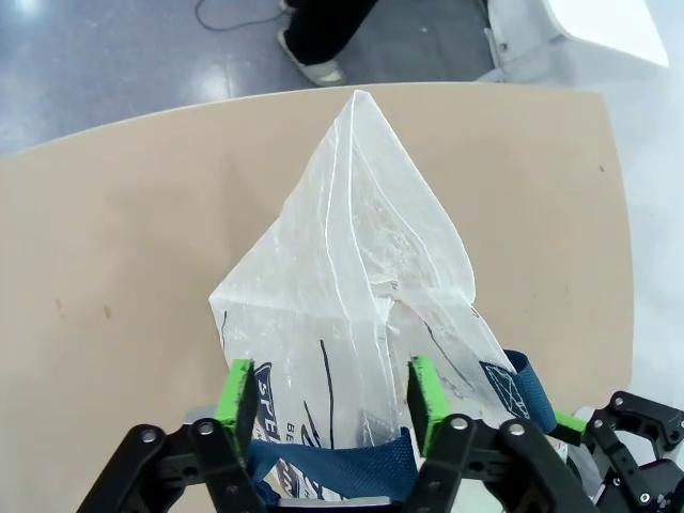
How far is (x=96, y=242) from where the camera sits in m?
0.341

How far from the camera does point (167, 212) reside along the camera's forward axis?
1.197 ft

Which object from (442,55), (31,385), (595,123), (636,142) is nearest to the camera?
(31,385)

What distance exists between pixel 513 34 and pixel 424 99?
131.4 centimetres

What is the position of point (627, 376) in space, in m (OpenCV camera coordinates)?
(0.572, 0.217, 0.578)

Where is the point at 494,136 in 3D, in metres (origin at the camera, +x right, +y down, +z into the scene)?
(0.218, -0.174, 0.476)

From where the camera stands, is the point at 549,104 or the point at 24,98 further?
the point at 24,98

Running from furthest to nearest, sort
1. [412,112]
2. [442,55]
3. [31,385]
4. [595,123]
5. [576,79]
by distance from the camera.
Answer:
[442,55] > [576,79] > [595,123] > [412,112] > [31,385]

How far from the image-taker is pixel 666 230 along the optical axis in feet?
2.722

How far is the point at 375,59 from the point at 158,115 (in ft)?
3.881

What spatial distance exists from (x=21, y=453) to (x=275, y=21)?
148.1 cm

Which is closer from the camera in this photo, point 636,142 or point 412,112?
point 412,112

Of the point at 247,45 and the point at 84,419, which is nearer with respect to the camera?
the point at 84,419

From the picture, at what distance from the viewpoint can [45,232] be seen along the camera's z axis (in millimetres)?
322

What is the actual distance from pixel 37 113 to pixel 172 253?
118.8 centimetres

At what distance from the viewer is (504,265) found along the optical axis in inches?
18.92

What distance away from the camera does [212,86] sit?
118.8 centimetres

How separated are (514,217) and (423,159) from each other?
153 mm

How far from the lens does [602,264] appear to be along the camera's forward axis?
1.766 ft

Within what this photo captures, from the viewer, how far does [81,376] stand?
33.5cm

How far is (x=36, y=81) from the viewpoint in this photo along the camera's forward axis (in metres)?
0.984

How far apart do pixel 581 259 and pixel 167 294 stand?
0.579 metres

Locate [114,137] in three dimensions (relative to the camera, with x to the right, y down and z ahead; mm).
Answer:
(-226, -132, 343)
